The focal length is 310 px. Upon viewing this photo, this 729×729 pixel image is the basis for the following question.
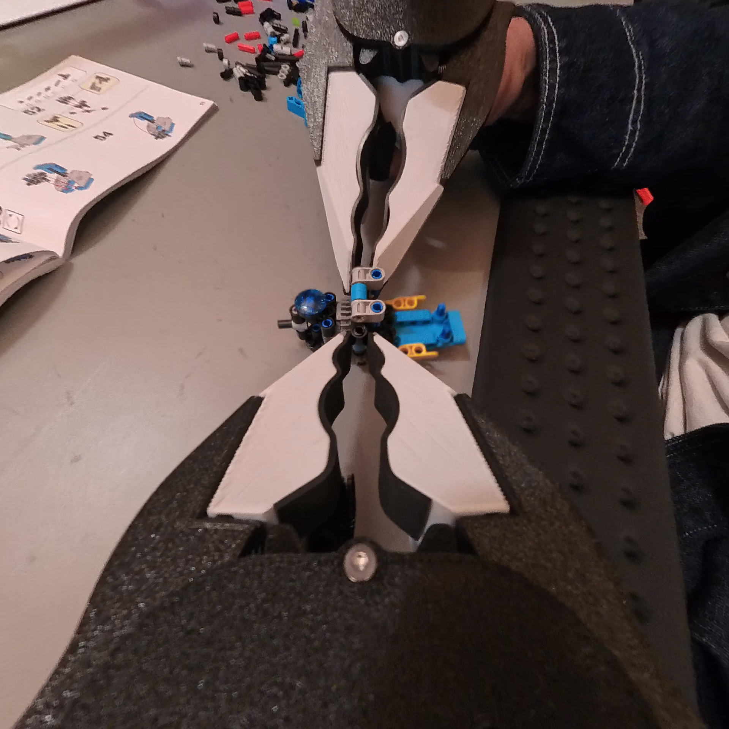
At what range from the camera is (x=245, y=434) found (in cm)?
8.1

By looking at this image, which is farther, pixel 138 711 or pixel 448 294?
pixel 448 294

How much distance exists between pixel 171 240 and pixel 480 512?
233 mm

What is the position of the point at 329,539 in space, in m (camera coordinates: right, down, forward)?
(-0.017, 0.083, 0.146)

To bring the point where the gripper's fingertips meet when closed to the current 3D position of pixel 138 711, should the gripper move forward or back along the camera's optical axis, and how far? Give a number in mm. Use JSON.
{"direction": "back", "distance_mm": 115}

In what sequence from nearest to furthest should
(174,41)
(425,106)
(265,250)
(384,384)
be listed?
(384,384) → (425,106) → (265,250) → (174,41)

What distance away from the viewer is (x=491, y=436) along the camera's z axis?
81 mm

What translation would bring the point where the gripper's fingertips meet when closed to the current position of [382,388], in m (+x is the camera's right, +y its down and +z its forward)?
(0.006, 0.023, -0.046)

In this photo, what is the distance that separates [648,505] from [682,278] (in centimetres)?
18.8

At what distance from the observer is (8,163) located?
19.0 cm

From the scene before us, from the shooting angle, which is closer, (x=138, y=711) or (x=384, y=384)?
(x=138, y=711)

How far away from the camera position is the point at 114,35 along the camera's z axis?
0.280 meters

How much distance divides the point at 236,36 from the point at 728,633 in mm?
584

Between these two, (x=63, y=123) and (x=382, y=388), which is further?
(x=63, y=123)

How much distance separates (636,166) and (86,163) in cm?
37.9

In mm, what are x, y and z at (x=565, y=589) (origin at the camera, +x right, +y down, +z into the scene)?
(34, 38, 52)

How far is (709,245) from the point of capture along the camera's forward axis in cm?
20.7

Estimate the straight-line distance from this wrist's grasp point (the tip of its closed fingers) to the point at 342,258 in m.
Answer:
0.045

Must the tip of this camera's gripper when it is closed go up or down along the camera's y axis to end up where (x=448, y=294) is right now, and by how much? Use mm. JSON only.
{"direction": "up", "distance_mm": 35}

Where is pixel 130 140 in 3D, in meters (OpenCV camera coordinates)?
(-0.173, -0.166, 0.226)

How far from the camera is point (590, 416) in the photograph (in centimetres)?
16.3

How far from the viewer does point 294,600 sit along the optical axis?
0.047 metres

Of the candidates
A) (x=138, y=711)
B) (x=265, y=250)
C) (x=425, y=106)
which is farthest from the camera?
(x=265, y=250)

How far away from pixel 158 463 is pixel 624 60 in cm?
35.3

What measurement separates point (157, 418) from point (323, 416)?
0.385 ft

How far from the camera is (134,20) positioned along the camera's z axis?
0.962ft

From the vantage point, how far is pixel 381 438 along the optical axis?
0.167 meters
